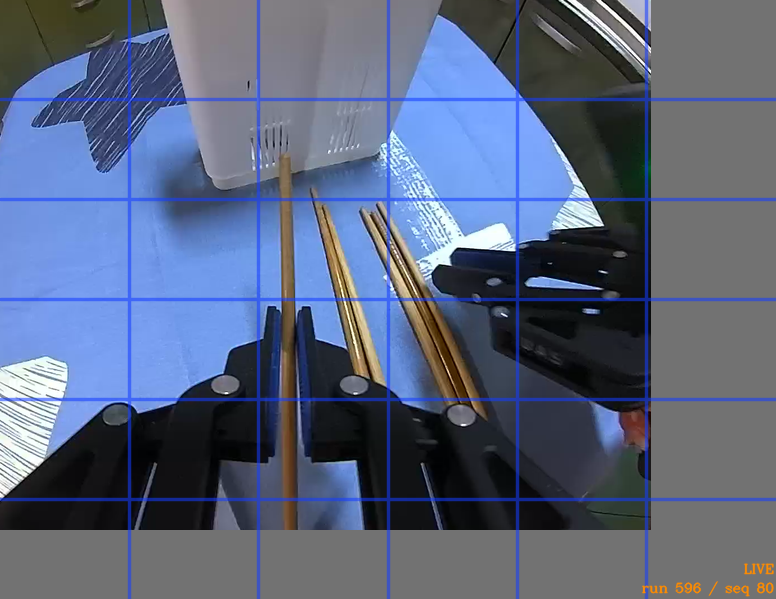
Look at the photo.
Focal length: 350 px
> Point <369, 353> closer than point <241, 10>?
No.
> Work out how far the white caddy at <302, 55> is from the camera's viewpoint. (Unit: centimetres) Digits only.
14.1
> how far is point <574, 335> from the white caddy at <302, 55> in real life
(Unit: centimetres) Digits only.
17.2
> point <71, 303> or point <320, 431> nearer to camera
point <320, 431>
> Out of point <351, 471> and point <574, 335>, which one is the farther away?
point <351, 471>
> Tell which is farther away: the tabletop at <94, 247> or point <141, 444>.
tabletop at <94, 247>
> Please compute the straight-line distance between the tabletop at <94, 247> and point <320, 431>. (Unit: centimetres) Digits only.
21.0
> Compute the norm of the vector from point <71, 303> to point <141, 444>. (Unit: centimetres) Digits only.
17.7
